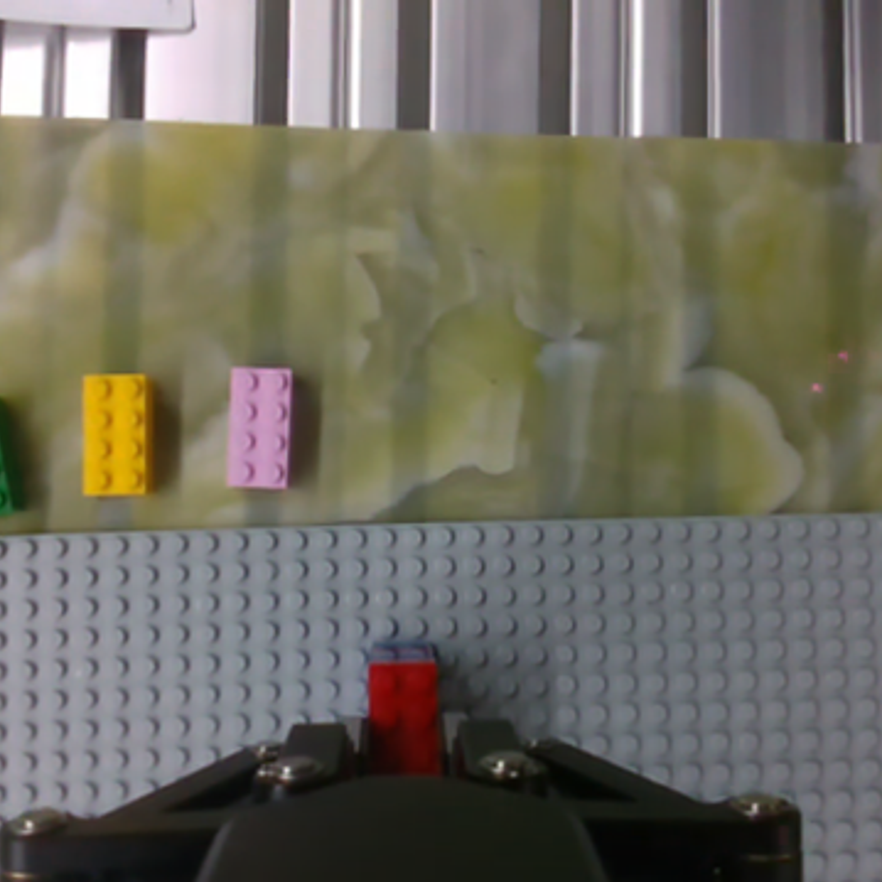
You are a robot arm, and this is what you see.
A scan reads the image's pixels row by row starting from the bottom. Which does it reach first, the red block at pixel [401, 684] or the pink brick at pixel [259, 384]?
the red block

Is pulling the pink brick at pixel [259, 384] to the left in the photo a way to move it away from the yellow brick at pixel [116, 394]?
no

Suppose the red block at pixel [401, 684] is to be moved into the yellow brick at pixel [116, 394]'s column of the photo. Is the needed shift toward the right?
no

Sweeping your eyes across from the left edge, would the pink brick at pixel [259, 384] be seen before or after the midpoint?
before

